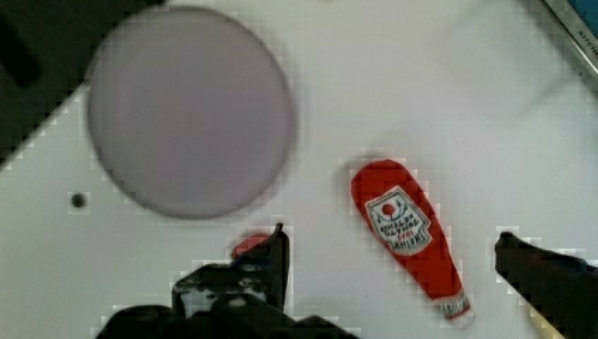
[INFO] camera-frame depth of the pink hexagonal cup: not in the image
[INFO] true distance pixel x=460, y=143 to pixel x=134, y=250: 14.8 inches
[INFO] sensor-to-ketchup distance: 18.8 inches
